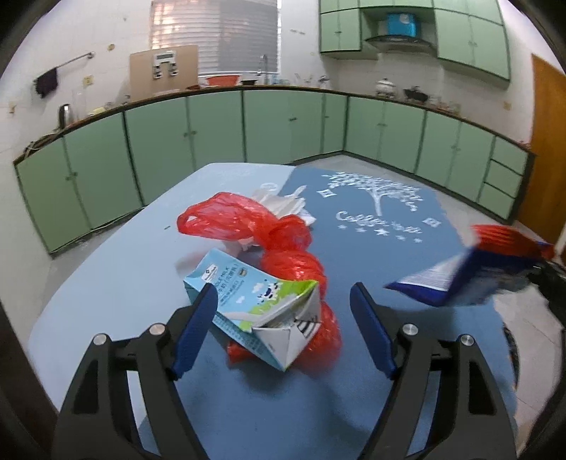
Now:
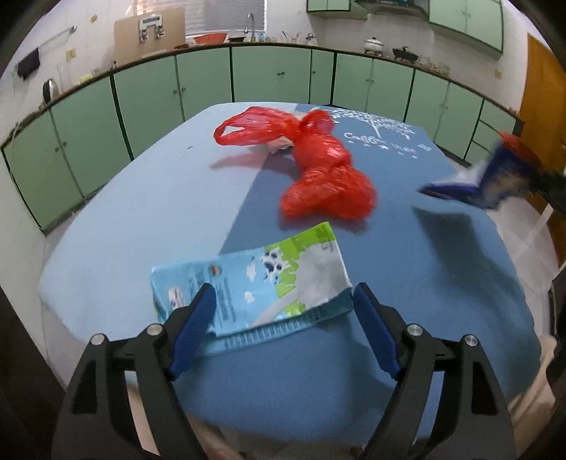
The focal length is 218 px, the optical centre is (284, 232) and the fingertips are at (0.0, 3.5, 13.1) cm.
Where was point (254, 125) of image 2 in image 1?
[219, 220]
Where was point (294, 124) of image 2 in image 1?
[265, 226]
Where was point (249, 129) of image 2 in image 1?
[215, 224]
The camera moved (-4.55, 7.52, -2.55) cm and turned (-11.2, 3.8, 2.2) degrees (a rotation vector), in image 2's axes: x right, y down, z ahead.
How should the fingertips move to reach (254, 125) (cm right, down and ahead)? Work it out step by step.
Same point in image 1: (219, 220)
Lens distortion: too large to triangulate
Estimated depth: about 21.3 cm
Right of the camera: about -3.3 cm
Down from the camera: about -11.5 cm
Offset = (right, down, depth) - fingertips = (-3.3, -11.5, 21.3) - (0.0, 3.5, 13.1) = (-3.3, -15.0, 8.2) cm
Between the fingers? no
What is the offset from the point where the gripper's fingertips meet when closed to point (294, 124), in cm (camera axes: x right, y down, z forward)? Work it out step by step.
Same point in image 1: (265, 226)
Lens distortion: too large to triangulate
Estimated depth: about 21.2 cm
Right of the camera: about 1.0 cm
Down from the camera: about -11.5 cm
Offset = (right, down, depth) - fingertips = (1.0, -11.5, 21.2) - (0.0, 3.5, 13.1) = (1.0, -15.0, 8.1) cm
Between the fingers? no
